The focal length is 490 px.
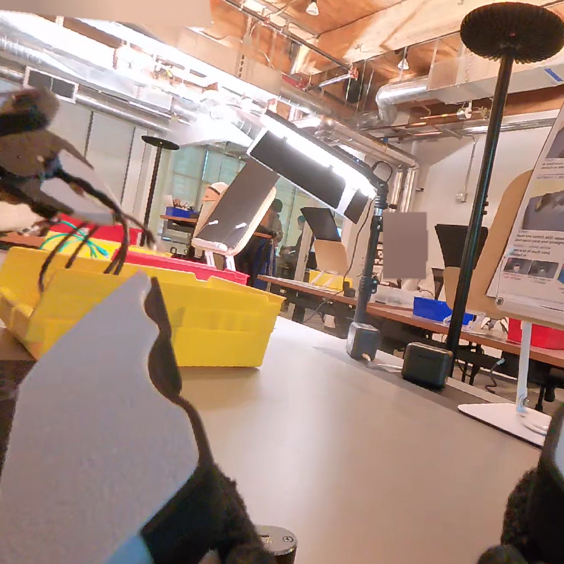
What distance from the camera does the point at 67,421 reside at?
86 millimetres

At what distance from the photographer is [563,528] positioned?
0.061 meters

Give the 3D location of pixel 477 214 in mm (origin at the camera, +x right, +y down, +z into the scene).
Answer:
(778, -265, 1833)

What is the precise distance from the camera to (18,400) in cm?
9.2

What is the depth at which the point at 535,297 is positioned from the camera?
0.612 m

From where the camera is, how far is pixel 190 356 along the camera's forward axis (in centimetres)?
63.6

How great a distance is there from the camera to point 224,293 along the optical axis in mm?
633

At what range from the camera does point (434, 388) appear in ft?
2.528

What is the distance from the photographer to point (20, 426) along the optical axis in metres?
0.087

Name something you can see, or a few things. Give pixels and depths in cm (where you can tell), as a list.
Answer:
- red bin [184, 261]
- grey table [361, 440]: 47.0 cm
- yellow bin [220, 329]: 64.6 cm
- black cord [46, 262]
